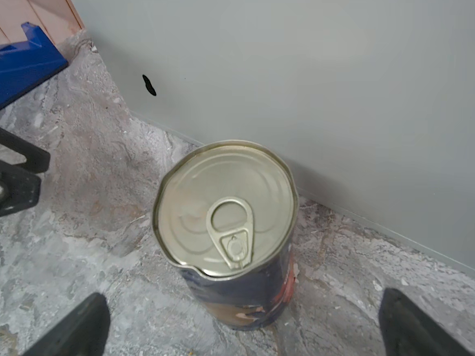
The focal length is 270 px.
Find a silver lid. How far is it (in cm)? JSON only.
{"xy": [226, 202], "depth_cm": 13.6}
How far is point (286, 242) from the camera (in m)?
0.120
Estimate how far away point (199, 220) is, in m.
0.132
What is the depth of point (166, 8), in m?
0.189
